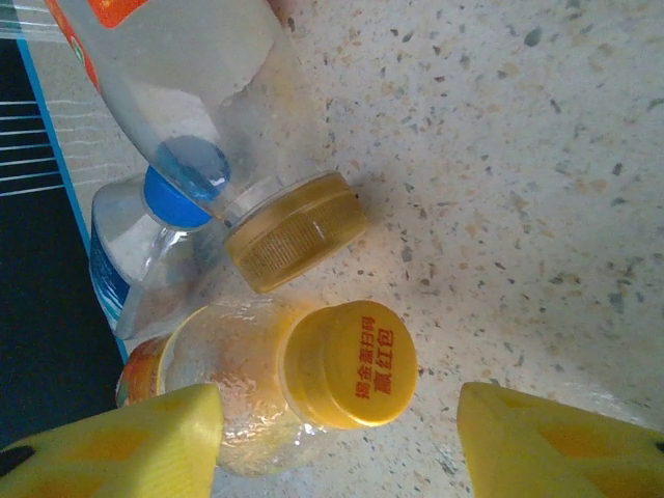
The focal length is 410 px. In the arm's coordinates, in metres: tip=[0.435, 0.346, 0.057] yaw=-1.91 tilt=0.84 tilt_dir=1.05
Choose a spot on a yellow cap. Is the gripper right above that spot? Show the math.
Yellow cap: at (307, 223)
Spot straight below the gripper: (339, 403)
Error right in the picture ~ -0.022 m
Error up in the picture ~ 0.037 m
Picture right, in the arm's axes = (cos(yaw), sin(yaw)) = (cos(-1.91), sin(-1.91)) = (-0.333, -0.943)
Picture up, in the arm's axes = (-sin(yaw), cos(yaw)) = (0.943, -0.333)
Move = error right * picture right + error up * picture up = -0.022 * (-0.333, -0.943) + 0.037 * (0.943, -0.333) = (0.042, 0.008) m
New position = tip + move = (0.435, 0.346) + (0.042, 0.008) = (0.477, 0.354) m
Length of the move = sqrt(0.042**2 + 0.008**2) = 0.043 m
Lined up (within 0.02 m)? 0.043 >= 0.02, so no
